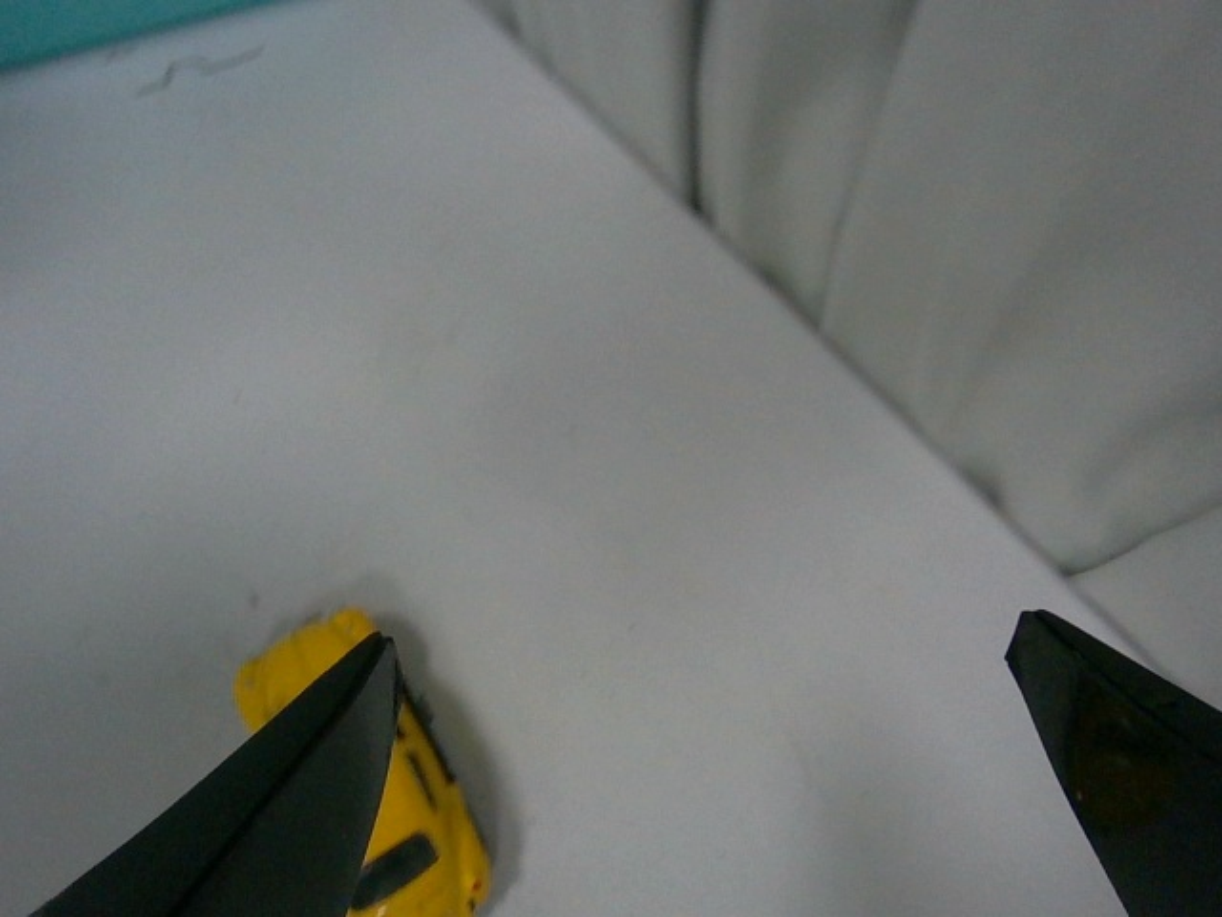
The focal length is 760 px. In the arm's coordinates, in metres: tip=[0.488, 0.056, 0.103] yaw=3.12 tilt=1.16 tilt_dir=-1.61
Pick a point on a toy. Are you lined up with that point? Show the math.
Toy: at (426, 858)
Where the gripper would land if lowered straight down: (604, 867)
Error right in the image: about -0.052 m
Error up in the image: about -0.005 m
Image right, in the arm's axes = (cos(yaw), sin(yaw)) = (cos(3.12), sin(3.12)) = (-1.000, 0.022)
Image up, in the arm's axes = (-sin(yaw), cos(yaw)) = (-0.022, -1.000)
Move = error right * image right + error up * image up = -0.052 * (-1.000, 0.022) + (-0.005) * (-0.022, -1.000) = (0.052, 0.004) m
New position = tip + move = (0.488, 0.056) + (0.052, 0.004) = (0.540, 0.060) m
Length of the move = sqrt(0.052^2 + 0.004^2) = 0.052 m
Lined up (within 0.02 m)? 0.052 >= 0.02, so no
